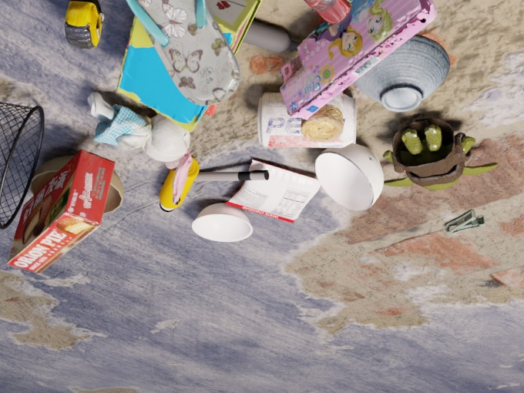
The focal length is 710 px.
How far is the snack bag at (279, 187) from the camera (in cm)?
121.9
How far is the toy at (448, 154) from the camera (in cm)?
107.4
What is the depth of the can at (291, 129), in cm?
100.6
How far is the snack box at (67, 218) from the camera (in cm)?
111.0
